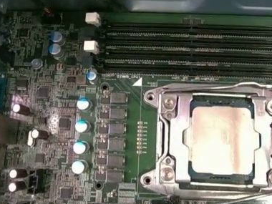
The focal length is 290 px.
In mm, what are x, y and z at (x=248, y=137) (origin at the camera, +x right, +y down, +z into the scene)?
(72, 23, 179)

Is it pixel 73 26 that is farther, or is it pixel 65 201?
pixel 73 26

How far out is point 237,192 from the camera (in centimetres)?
17.9

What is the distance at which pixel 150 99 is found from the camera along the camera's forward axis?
0.196 meters

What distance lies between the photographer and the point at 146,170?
0.187 metres

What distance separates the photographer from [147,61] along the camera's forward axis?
0.655 feet

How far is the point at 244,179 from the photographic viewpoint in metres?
0.178

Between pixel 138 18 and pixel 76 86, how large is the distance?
6.6 cm

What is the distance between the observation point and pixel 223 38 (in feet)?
0.648

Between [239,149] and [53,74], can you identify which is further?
[53,74]

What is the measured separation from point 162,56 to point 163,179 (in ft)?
0.270

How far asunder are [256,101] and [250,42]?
4.3 cm

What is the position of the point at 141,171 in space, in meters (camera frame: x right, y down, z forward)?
(0.004, 0.046, 0.187)

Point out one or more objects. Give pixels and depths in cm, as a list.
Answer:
- closed cpu cover [168, 115]: 18.9 cm
- levers [223, 202]: 17.9 cm

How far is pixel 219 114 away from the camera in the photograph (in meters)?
0.183

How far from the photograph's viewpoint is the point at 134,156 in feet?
0.620

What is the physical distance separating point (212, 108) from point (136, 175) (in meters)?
0.066
